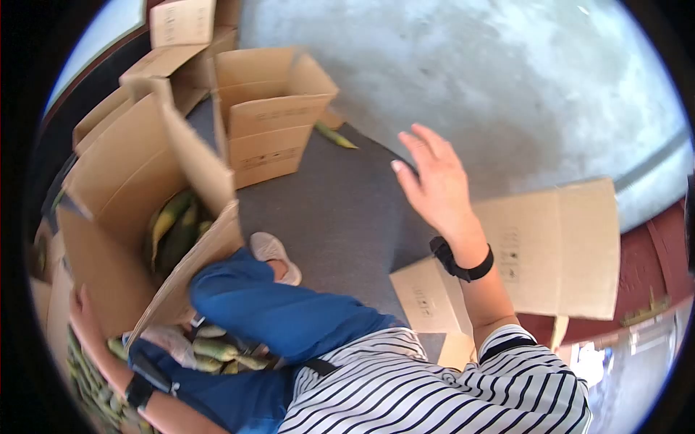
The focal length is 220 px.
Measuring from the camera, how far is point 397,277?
0.952m

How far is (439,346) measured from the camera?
1.044m

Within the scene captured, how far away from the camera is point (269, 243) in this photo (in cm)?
75.0

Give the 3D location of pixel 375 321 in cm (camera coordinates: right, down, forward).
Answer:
(2.5, 19.6, 42.7)

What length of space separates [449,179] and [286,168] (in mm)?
781

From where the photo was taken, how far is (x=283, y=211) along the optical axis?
0.907 m

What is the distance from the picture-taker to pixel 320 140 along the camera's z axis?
1.058m

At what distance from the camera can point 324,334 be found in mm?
364

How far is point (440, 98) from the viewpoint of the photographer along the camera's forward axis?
89.9 cm

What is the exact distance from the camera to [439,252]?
327 millimetres

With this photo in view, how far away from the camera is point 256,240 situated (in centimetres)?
74.9

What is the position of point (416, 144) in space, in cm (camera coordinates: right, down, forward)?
(6.6, -10.3, 26.2)

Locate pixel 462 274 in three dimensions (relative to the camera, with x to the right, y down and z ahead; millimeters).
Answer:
(136, 67, 279)
